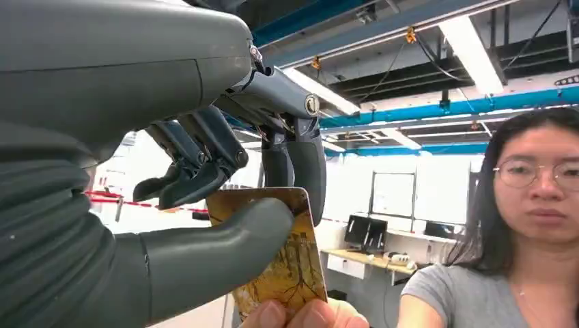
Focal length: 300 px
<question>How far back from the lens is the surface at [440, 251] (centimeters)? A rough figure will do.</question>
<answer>241 cm from the camera.</answer>
